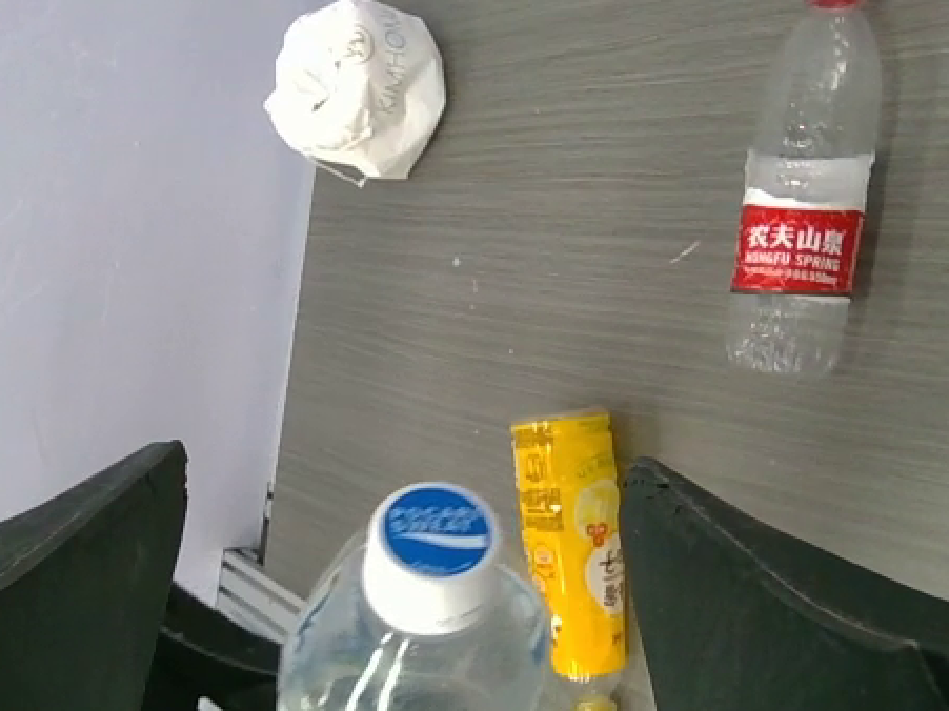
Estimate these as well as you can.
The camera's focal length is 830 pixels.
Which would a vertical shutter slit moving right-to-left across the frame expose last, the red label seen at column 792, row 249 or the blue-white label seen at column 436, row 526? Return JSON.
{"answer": "the blue-white label"}
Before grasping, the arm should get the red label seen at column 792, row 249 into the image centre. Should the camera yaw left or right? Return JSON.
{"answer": "right"}
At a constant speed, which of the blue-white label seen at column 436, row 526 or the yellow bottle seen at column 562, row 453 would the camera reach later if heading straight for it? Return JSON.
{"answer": "the yellow bottle"}
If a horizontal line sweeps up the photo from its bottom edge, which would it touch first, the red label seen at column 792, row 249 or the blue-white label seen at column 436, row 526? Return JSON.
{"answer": "the blue-white label"}
